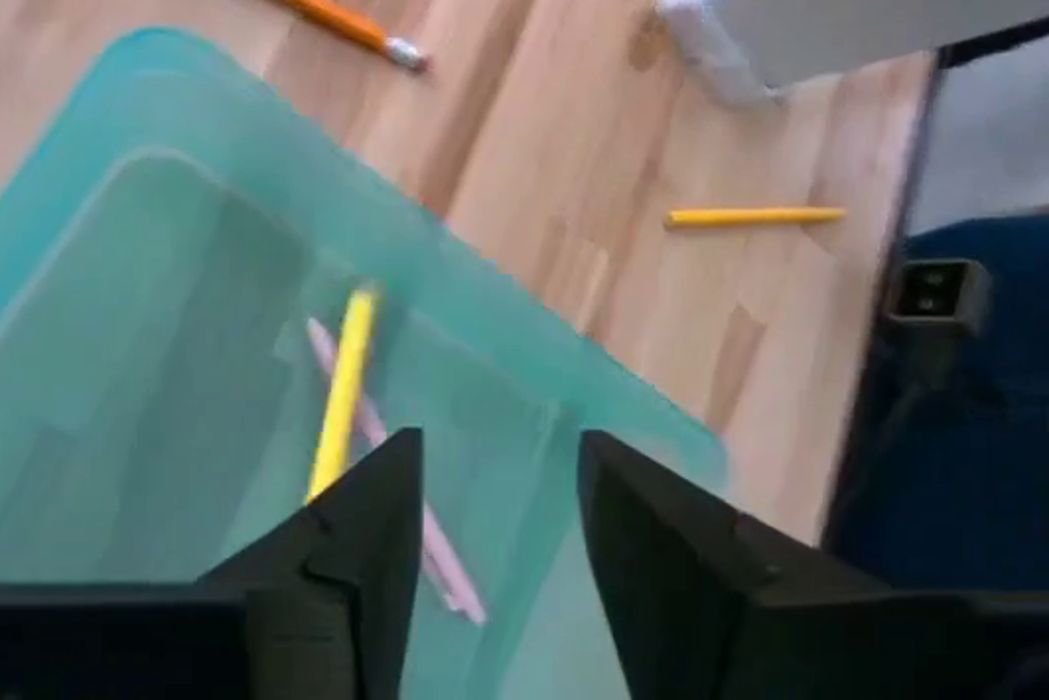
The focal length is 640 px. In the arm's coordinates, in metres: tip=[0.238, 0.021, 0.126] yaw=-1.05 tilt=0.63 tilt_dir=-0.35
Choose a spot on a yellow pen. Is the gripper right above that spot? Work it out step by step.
Yellow pen: pixel (340, 393)
Going straight down, the gripper lands at: (292, 417)
Offset right in the picture ~ 0.017 m
Offset up in the picture ~ 0.009 m
Picture right, in the arm's axes = (cos(yaw), sin(yaw)) = (cos(-1.05), sin(-1.05)) = (0.498, -0.867)
Picture up, in the arm's axes = (-sin(yaw), cos(yaw)) = (0.867, 0.498)
Move = offset right * picture right + offset up * picture up = 0.017 * (0.498, -0.867) + 0.009 * (0.867, 0.498) = (0.016, -0.010) m
New position = tip + move = (0.238, 0.021) + (0.016, -0.010) = (0.254, 0.011) m
Distance to move = sqrt(0.016**2 + (-0.010)**2) = 0.019 m
Lined up (within 0.02 m)? 0.019 < 0.02, so yes
